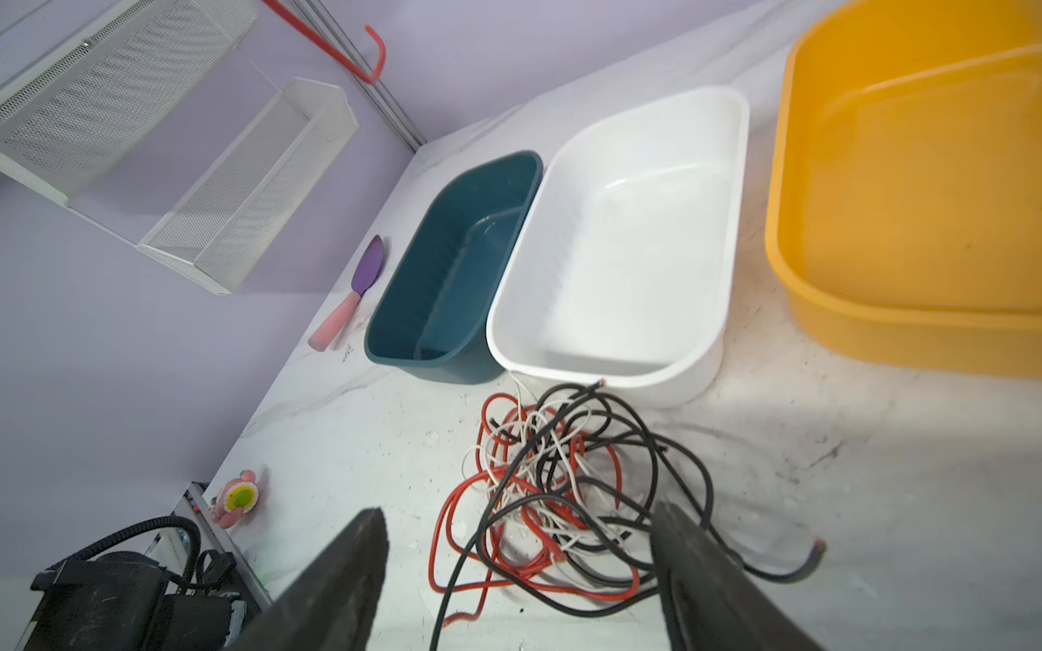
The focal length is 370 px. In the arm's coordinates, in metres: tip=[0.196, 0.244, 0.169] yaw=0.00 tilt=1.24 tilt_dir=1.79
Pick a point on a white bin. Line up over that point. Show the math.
White bin: pixel (613, 297)
Spot straight below the gripper: (673, 586)
Gap right in the picture ≈ 0.007 m, after correcting for the viewing angle (in raw pixels, the point is left of the landing spot)
Gap up in the picture ≈ 0.187 m
Picture right, in the arm's axes = (cos(yaw), sin(yaw)) = (cos(0.00), sin(0.00)) = (1.000, 0.000)
Picture up, in the arm's axes = (-sin(yaw), cos(yaw)) = (0.000, 1.000)
Move = gap right × picture right + gap up × picture up = 0.007 × (1.000, 0.000) + 0.187 × (0.000, 1.000) = (0.007, 0.187) m
New position = tip + move = (0.196, 0.244) + (0.007, 0.187) = (0.203, 0.431) m
Distance to move = √(0.007² + 0.187²) = 0.187 m
Lined up before the move (within 0.02 m)? 0.187 ≥ 0.02, so no
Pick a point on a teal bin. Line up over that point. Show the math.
Teal bin: pixel (425, 335)
Spot straight below the gripper: (673, 586)
Gap right in the picture ≈ -0.208 m
Gap up in the picture ≈ 0.235 m
Picture right, in the arm's axes = (cos(yaw), sin(yaw)) = (cos(0.00), sin(0.00)) = (1.000, 0.000)
Picture up, in the arm's axes = (-sin(yaw), cos(yaw)) = (0.000, 1.000)
Move = gap right × picture right + gap up × picture up = -0.208 × (1.000, 0.000) + 0.235 × (0.000, 1.000) = (-0.208, 0.235) m
New position = tip + move = (0.196, 0.244) + (-0.208, 0.235) = (-0.012, 0.479) m
Distance to move = √((-0.208)² + 0.235²) = 0.314 m
Lined up before the move (within 0.02 m)? 0.314 ≥ 0.02, so no
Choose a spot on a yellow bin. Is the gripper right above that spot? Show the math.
Yellow bin: pixel (906, 204)
Spot straight below the gripper: (673, 586)
Gap right in the picture ≈ 0.190 m
Gap up in the picture ≈ 0.167 m
Picture right, in the arm's axes = (cos(yaw), sin(yaw)) = (cos(0.00), sin(0.00)) = (1.000, 0.000)
Picture up, in the arm's axes = (-sin(yaw), cos(yaw)) = (0.000, 1.000)
Move = gap right × picture right + gap up × picture up = 0.190 × (1.000, 0.000) + 0.167 × (0.000, 1.000) = (0.190, 0.167) m
New position = tip + move = (0.196, 0.244) + (0.190, 0.167) = (0.386, 0.411) m
Distance to move = √(0.190² + 0.167²) = 0.253 m
Lined up (within 0.02 m)? 0.253 ≥ 0.02, so no
